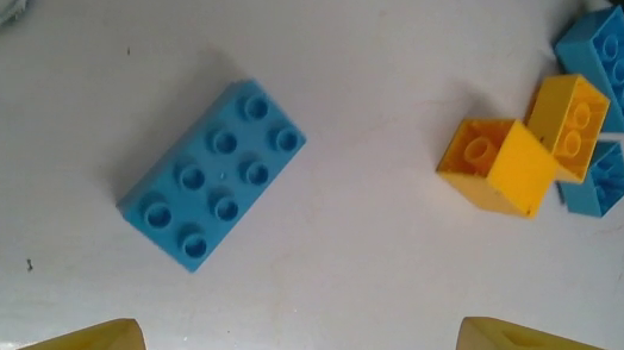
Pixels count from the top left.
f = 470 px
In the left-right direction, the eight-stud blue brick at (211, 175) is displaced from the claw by 2.9 centimetres left.
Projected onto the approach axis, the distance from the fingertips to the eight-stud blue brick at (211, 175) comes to 7.2 centimetres.
